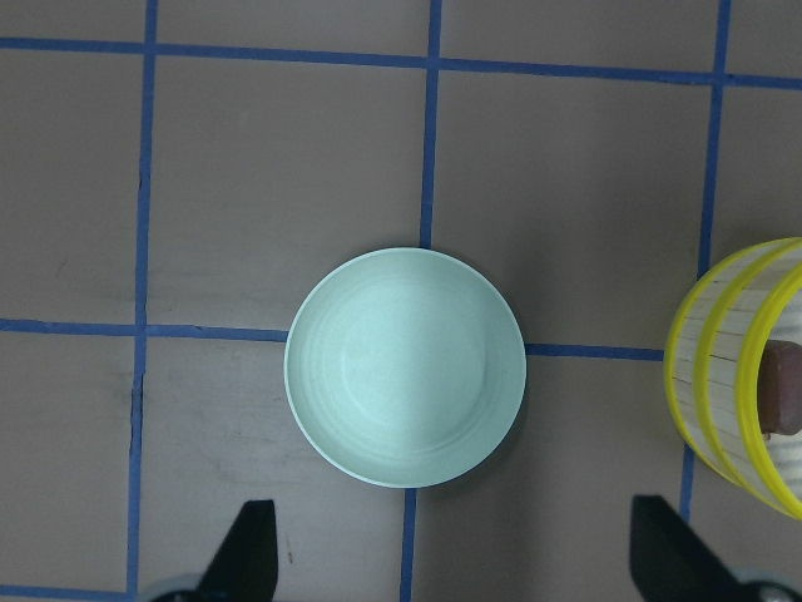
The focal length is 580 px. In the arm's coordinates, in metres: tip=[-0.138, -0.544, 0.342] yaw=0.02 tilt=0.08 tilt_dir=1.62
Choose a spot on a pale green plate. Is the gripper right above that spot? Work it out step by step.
Pale green plate: pixel (405, 360)
Where the gripper would land: (420, 358)
Gap right in the image ≈ -0.013 m
Gap up in the image ≈ -0.002 m
Image right, in the arm's axes = (cos(yaw), sin(yaw)) = (cos(0.02), sin(0.02)) = (1.000, 0.020)
Image up, in the arm's axes = (-sin(yaw), cos(yaw)) = (-0.020, 1.000)
Move = gap right · image right + gap up · image up = -0.013 · (1.000, 0.020) + (-0.002) · (-0.020, 1.000) = (-0.013, -0.002) m
Goal = tip + move = (-0.138, -0.544) + (-0.013, -0.002) = (-0.151, -0.546) m
Distance to move = √((-0.013)² + (-0.002)²) = 0.013 m
Lined up (within 0.02 m)? 0.013 < 0.02, so yes
